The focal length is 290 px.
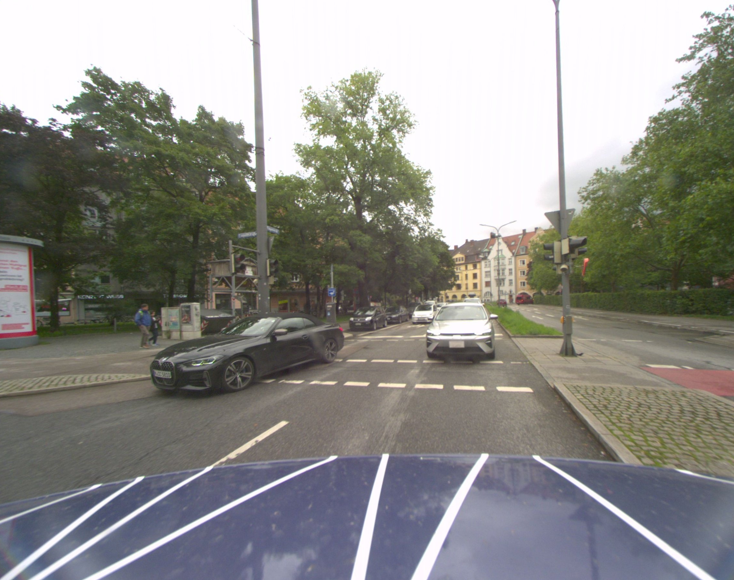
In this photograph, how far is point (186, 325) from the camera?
13.3 m

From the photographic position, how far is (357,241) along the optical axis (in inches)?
1006

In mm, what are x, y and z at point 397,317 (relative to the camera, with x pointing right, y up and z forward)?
(2479, -2170, 23093)

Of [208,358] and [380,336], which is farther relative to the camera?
[380,336]

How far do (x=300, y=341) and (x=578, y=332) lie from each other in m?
13.6

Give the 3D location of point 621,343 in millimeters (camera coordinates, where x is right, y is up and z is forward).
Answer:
(9450, -1968, 10143)

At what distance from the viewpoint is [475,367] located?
7254 millimetres

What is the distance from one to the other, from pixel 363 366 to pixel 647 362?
24.1 ft

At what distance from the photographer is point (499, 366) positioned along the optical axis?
718 centimetres

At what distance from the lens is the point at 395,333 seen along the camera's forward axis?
1649 cm

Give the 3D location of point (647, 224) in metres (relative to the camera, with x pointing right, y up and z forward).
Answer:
(27.28, 6.41, 27.06)

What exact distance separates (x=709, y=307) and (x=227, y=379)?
2634 cm

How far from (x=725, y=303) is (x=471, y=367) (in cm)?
2139

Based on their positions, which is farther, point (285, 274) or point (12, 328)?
point (285, 274)

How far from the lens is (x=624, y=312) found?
83.4 ft

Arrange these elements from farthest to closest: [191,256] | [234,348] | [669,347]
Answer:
1. [191,256]
2. [669,347]
3. [234,348]

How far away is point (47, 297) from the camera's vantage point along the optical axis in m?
20.6

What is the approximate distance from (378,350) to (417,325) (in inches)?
462

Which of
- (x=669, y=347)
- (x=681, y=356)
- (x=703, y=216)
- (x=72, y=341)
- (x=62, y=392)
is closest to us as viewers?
(x=62, y=392)

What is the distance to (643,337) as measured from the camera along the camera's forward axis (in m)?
11.5

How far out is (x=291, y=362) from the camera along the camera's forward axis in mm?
6680

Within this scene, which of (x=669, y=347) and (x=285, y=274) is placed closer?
(x=669, y=347)

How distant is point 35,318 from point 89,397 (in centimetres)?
1036
